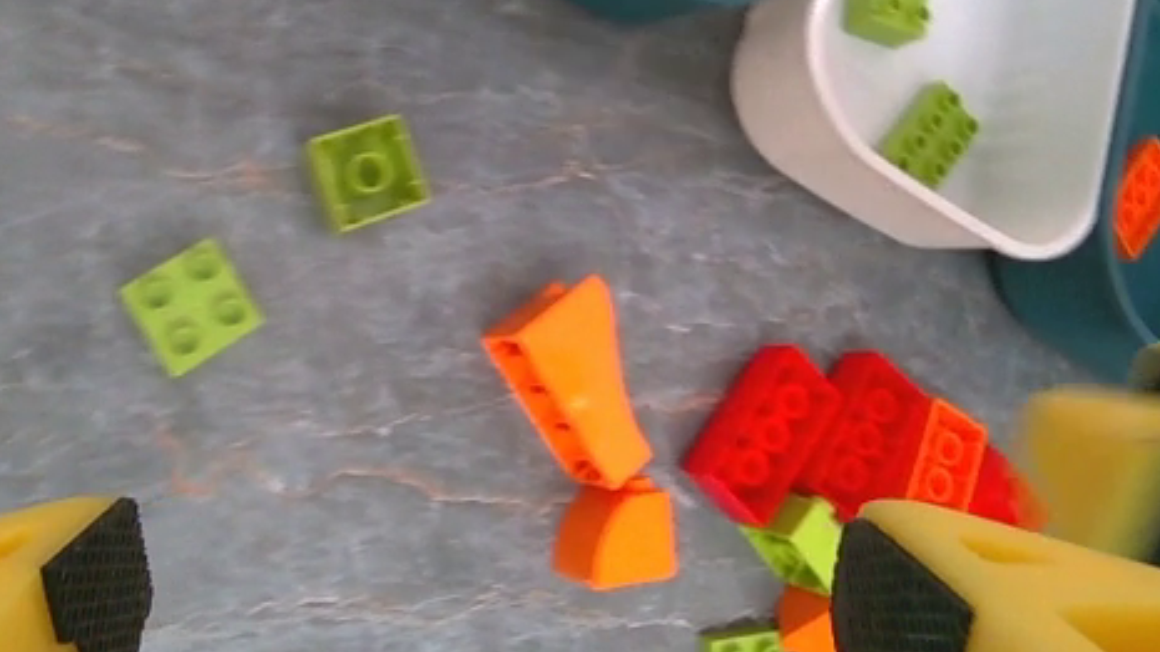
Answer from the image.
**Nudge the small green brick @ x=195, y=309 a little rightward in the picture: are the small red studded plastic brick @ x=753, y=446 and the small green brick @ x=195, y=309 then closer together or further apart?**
closer together

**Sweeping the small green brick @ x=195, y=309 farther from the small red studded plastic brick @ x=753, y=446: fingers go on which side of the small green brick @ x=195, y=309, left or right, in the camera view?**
right

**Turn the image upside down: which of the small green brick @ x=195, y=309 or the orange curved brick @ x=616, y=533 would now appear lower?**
the small green brick

